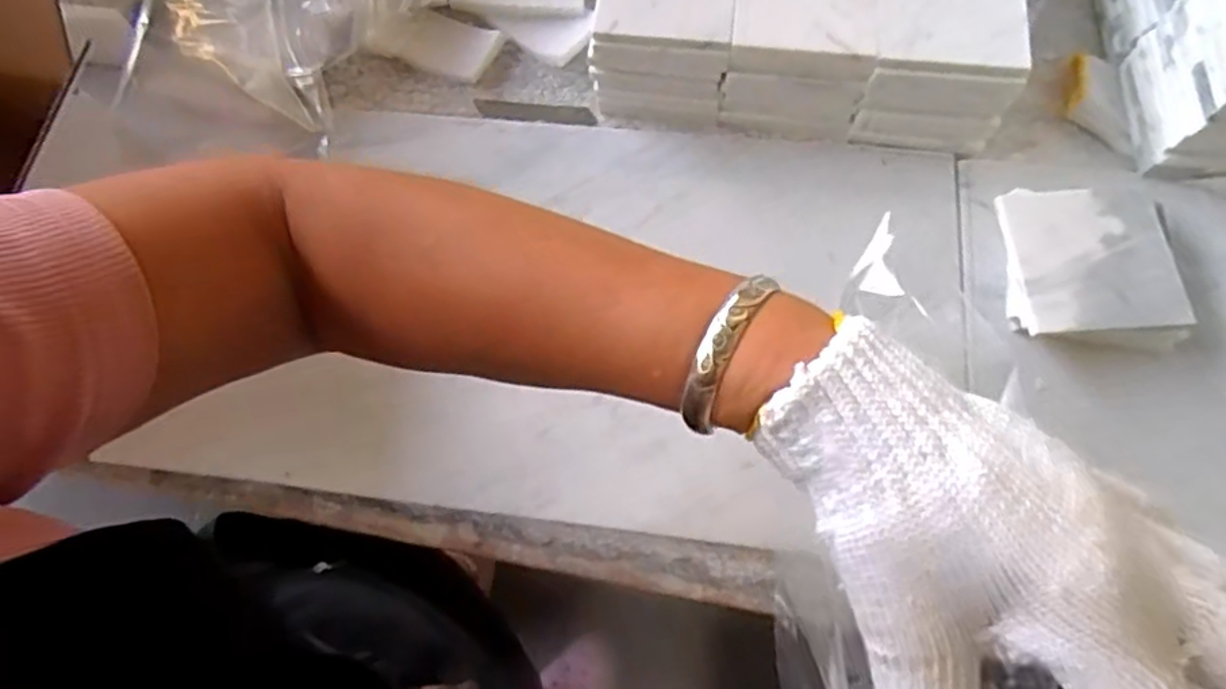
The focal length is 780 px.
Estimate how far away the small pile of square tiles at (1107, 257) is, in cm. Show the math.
Endpoints: (1006, 301), (1191, 302)
Actual size ≈ 12.8 cm
Size in the image = √((1191 - 1006)² + (302 - 301)²) = 185 px
Distance = focal length × actual size / size in the image = 780 × 12.8 / 185 = 54.0 cm
